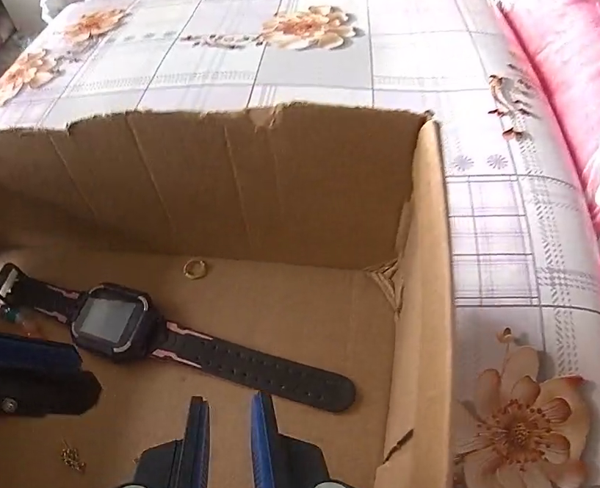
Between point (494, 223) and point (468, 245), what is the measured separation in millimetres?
24

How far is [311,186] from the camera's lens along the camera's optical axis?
0.20 meters

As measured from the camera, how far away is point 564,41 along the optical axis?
35.3 cm

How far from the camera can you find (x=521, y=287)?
22.9 centimetres

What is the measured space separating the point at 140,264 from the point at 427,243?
0.579ft

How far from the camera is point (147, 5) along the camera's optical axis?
1.608 ft

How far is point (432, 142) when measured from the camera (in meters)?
0.15

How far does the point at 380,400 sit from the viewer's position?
20.9 centimetres

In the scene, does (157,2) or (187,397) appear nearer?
(187,397)

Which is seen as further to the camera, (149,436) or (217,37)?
(217,37)

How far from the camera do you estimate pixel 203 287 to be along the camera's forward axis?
24.8cm

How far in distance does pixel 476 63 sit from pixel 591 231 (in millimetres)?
177

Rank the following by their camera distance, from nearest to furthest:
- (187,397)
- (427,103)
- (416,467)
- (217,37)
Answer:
1. (416,467)
2. (187,397)
3. (427,103)
4. (217,37)

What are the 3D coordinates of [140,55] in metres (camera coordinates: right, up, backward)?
(-0.153, 0.196, -0.411)

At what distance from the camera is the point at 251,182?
20.3 centimetres

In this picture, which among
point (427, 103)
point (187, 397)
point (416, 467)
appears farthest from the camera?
point (427, 103)

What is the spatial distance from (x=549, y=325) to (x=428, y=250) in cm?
12.1

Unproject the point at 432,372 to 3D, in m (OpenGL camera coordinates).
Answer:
(0.037, -0.034, -0.118)

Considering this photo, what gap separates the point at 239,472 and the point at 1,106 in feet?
1.41

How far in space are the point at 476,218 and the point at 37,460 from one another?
288 millimetres

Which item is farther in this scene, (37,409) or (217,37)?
(217,37)

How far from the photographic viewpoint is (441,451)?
0.313 feet

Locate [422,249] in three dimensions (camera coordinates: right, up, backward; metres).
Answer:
(0.043, -0.001, -0.154)
